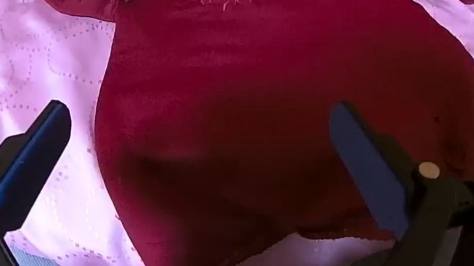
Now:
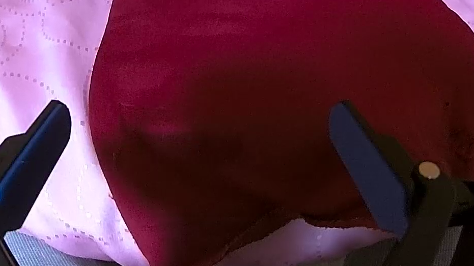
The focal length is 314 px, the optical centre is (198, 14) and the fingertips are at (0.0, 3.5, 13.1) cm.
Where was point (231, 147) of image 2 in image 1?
[229, 169]
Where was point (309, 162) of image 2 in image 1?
[302, 180]
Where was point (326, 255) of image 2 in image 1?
out of view
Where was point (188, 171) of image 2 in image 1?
[189, 192]
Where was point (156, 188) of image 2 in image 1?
[159, 209]
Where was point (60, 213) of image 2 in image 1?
[70, 234]
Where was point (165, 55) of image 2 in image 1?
[165, 86]
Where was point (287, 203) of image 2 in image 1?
[283, 219]
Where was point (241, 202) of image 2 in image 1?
[238, 219]
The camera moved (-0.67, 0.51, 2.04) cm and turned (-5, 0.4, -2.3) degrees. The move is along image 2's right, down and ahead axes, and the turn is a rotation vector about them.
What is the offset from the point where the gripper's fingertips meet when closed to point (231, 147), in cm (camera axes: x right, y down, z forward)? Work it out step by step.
Match in image 1: (229, 169)
Lens distortion: large, but it has little effect on this depth
Corrected for the turn = (229, 169) rotated by (5, -0.4, 2.3) degrees = (220, 137)
Shift in x = 220 - 231 = -11 px
Pixels from centre = 220 - 198 = 22 px
Depth = (focal length * move right - pixels from centre * move ahead) / shift = (314 * (-0.67) - 22 * 2.04) / (-11) = (-210.38 - 44.88) / (-11) = -255.26 / (-11) = 23.2 cm
Right of the camera ~ 2.6 cm
Down from the camera ~ 10.6 cm
From the fingertips = (right, down, depth) - fingertips = (2.6, 10.6, 23.2) - (0.0, 3.5, 13.1) = (2.6, 7.1, 10.1) cm
Between the fingers? no
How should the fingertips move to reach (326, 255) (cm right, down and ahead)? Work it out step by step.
Match in image 1: out of view, so can't triangulate
Depth ~ 18.7 cm
Right of the camera ~ 10.6 cm
Down from the camera ~ 20.2 cm
From the fingertips = (right, down, depth) - fingertips = (10.6, 20.2, 18.7) - (0.0, 3.5, 13.1) = (10.6, 16.7, 5.6) cm
Between the fingers? no
